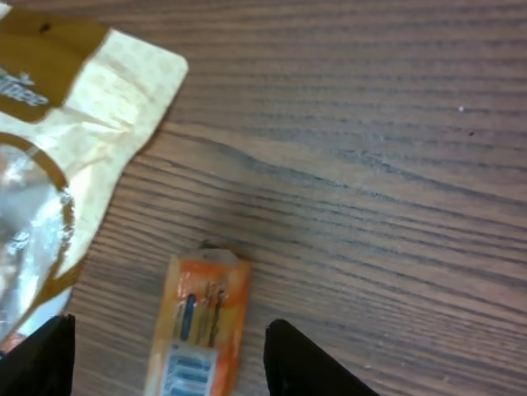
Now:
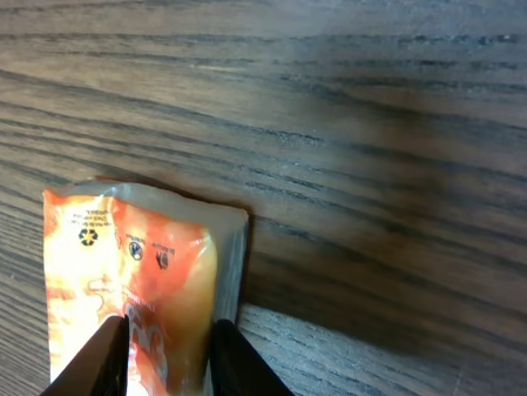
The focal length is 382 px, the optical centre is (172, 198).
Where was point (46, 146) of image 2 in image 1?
[515, 254]
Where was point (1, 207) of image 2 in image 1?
[445, 308]
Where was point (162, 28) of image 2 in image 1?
out of view
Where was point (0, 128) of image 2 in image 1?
[456, 236]
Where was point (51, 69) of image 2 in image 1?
out of view
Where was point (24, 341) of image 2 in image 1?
out of view
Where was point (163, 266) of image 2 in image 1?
out of view
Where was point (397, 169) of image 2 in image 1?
out of view
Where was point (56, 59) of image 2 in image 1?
out of view
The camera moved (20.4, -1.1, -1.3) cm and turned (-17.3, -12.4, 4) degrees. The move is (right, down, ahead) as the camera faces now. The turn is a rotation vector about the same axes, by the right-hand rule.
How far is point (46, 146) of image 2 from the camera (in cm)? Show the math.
Match in image 1: (515, 254)
Lens distortion: small
With the camera's turn undone = (515, 254) rotated by (17.3, 12.4, -4) degrees = (710, 102)
Disparity in x = 710 - 46 = 664 px
Pixels from centre = 710 - 172 = 538 px
Depth = (focal length * move right - pixels from centre * move ahead) / disparity = (382 * 20.4 - 538 * (-1.3)) / 664 = (7792.8 - (-699.4)) / 664 = 8492.2 / 664 = 12.8 cm
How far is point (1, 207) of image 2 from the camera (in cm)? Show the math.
Match in image 1: (445, 308)
Lens distortion: small
With the camera's turn undone = (445, 308) rotated by (17.3, 12.4, -4) degrees = (585, 174)
Disparity in x = 585 - 1 = 584 px
Pixels from centre = 585 - 172 = 413 px
Depth = (focal length * move right - pixels from centre * move ahead) / disparity = (382 * 20.4 - 413 * (-1.3)) / 584 = (7792.8 - (-536.9)) / 584 = 8329.7 / 584 = 14.3 cm
